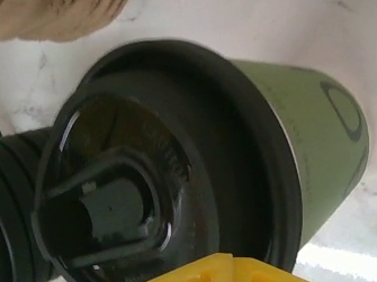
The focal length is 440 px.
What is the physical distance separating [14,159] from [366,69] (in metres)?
0.183

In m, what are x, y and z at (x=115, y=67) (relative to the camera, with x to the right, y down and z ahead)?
(-0.021, -0.022, 0.132)

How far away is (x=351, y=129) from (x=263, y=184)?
0.070 metres

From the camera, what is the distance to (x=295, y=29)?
210mm

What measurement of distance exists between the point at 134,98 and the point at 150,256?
4.2 cm

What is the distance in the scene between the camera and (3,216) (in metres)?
0.225

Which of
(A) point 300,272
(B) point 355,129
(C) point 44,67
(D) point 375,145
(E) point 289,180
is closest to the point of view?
(E) point 289,180

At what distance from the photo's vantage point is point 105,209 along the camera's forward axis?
0.410 ft

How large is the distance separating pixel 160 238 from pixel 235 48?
0.470ft

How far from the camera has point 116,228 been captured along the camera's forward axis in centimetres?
12.5

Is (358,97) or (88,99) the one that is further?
(358,97)

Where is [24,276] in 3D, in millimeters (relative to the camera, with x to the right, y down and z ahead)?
(-82, 68, 236)

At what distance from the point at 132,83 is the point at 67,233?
0.050 meters

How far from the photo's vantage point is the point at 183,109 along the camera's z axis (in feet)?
0.348

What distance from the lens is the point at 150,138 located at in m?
0.113

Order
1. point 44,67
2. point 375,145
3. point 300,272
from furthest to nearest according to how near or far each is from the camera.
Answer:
point 44,67, point 300,272, point 375,145

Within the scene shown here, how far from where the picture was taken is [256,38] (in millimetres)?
225

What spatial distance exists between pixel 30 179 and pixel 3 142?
32mm

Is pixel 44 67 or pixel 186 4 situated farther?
pixel 44 67

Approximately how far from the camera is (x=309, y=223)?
0.124 metres

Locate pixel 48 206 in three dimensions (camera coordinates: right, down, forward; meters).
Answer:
(-0.040, 0.019, 0.134)

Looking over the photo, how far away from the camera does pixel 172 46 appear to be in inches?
4.66

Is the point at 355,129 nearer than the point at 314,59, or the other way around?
the point at 355,129
